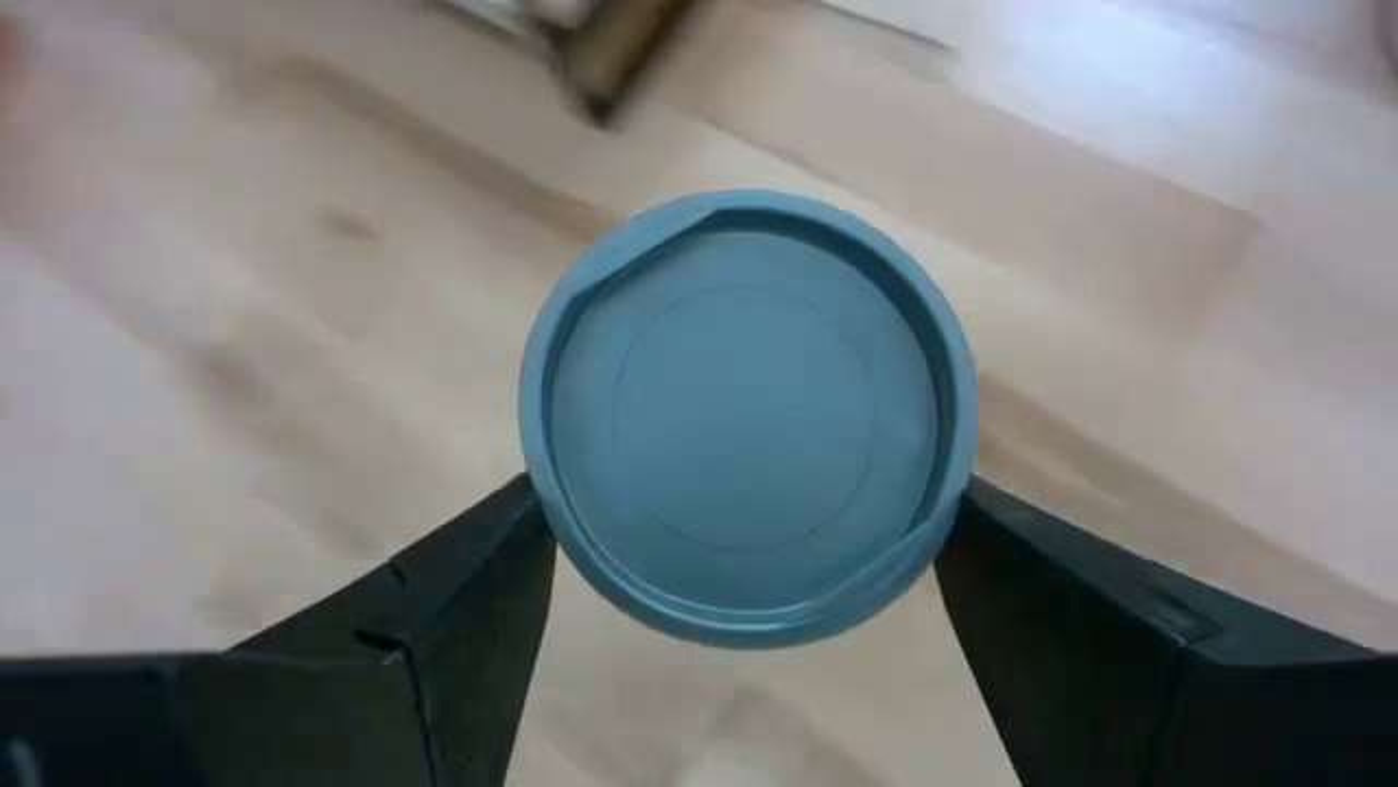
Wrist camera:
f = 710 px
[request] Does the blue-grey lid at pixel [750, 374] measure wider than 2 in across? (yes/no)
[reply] Yes.
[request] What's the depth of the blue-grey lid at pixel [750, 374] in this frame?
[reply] The blue-grey lid at pixel [750, 374] sits about 10.5 cm away.
